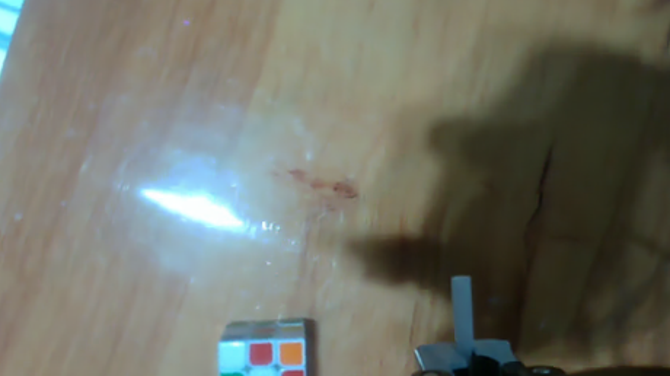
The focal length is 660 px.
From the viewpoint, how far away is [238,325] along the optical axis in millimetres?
459

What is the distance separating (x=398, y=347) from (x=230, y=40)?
0.249 m

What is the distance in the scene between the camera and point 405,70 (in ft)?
1.550

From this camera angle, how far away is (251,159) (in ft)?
1.533

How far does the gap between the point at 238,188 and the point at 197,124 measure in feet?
0.173

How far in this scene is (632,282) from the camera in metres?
0.486

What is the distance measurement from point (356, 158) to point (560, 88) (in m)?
0.157

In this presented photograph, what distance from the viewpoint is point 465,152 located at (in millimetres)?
476

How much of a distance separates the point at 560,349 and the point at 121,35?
0.386 metres

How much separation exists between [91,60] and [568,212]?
0.355 m

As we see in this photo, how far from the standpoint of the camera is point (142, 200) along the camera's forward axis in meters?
0.463

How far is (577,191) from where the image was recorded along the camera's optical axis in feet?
1.582

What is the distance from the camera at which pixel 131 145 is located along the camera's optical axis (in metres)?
0.462

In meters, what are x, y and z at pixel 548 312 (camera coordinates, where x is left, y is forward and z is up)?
(-0.158, 0.483, -0.092)

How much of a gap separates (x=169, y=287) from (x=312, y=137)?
14.6 cm

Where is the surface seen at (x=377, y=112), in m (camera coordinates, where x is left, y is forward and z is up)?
(-0.031, 0.472, 0.053)

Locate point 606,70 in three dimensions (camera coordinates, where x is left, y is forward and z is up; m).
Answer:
(-0.198, 0.482, 0.085)

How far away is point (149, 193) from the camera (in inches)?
18.25
